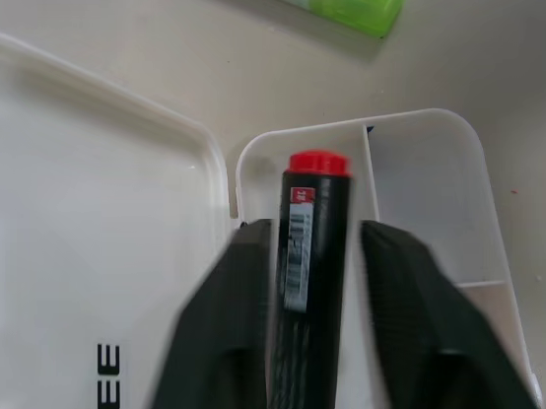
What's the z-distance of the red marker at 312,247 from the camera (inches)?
It's roughly 3.8 in from the lens.
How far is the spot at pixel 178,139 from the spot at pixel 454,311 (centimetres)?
Approximately 13.2 cm.
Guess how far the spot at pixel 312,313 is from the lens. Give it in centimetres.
Looks like 9.6 cm.
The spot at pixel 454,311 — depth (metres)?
Maybe 0.064 m.
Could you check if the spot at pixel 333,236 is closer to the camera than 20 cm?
yes
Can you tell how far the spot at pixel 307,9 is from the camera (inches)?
7.5 in or so.
